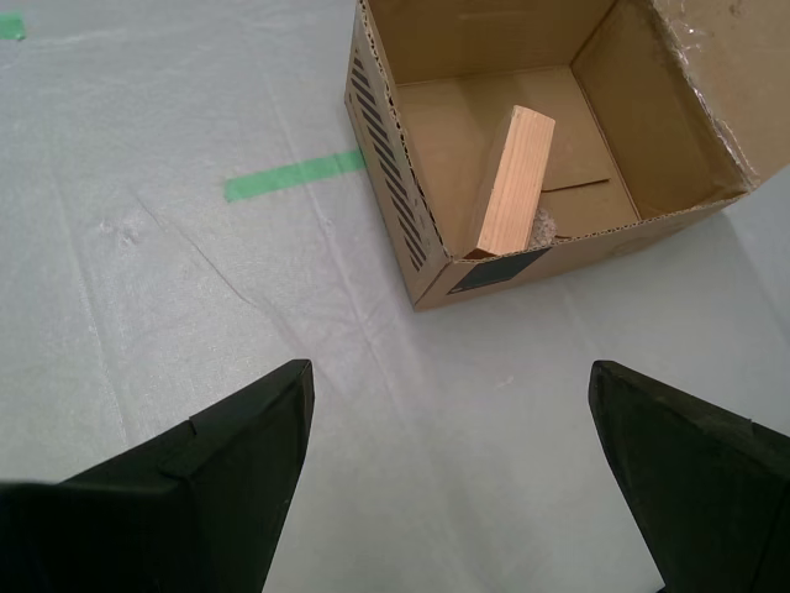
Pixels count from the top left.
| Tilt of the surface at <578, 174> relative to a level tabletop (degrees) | 2 |
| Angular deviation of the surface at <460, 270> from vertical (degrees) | 0 |
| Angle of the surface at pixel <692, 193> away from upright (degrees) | 3 |
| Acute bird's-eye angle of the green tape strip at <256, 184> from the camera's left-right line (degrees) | 22 |
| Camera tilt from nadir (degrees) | 20 |
